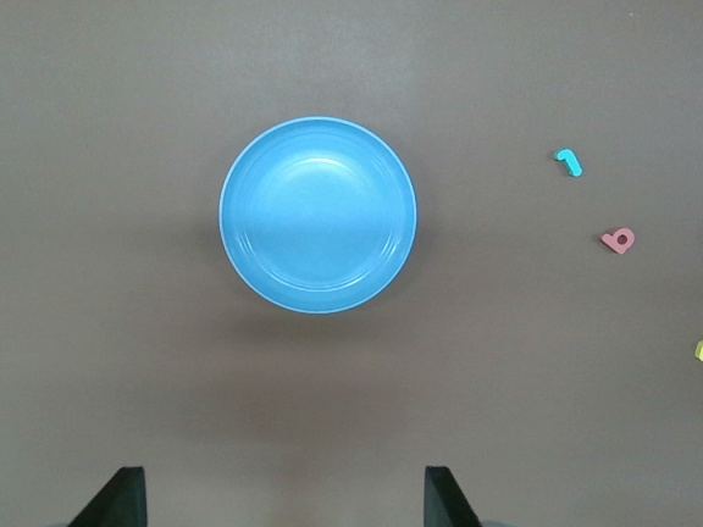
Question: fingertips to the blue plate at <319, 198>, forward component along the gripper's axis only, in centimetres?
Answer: Roughly 33.6 cm.

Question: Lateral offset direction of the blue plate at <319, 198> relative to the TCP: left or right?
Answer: Right, judging by the image.

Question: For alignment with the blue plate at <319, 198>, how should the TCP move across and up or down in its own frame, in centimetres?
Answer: Go 1.3 cm to the right and 13.6 cm up.

